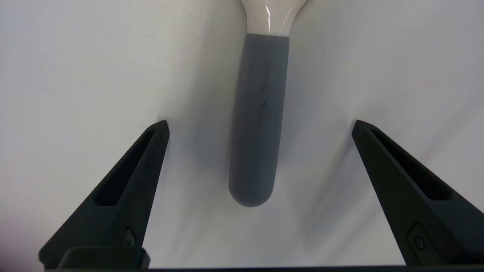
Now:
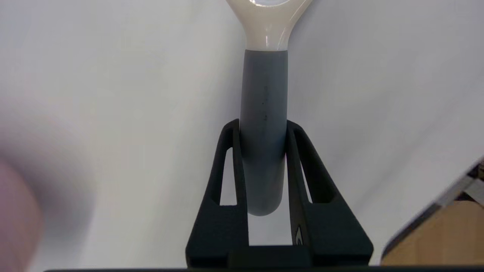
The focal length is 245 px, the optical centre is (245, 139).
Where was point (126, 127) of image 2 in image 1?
hidden
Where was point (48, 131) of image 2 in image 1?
[25, 227]
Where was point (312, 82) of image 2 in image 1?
[305, 165]
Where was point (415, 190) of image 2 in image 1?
hidden
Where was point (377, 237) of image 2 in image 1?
out of view
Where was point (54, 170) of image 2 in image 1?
[35, 261]
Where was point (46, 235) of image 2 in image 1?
out of view
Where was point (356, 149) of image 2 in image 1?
[356, 221]
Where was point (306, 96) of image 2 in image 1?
[300, 178]
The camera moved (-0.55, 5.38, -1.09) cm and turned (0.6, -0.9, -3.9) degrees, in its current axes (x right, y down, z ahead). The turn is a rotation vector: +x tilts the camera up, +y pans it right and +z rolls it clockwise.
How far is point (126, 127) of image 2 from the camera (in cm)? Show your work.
In image 1: hidden, so can't triangulate
Depth by eye ≈ 16.5 cm
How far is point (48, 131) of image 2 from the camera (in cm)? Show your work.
In image 1: (25, 227)
Lens distortion: small
Without the rotation = (25, 227) rotated by (-0.6, 0.9, 3.9) degrees = (26, 214)
Disparity in y = 214 − 131 = 83 px
Pixels from centre = 214 − 139 = 75 px
Depth = (focal length × move down − pixels from centre × move ahead) ÷ disparity = (245 × 5.38 − 75 × (-1.09)) ÷ 83 = (1318.1 − (-81.75)) ÷ 83 = 1399.85 ÷ 83 = 16.9 cm
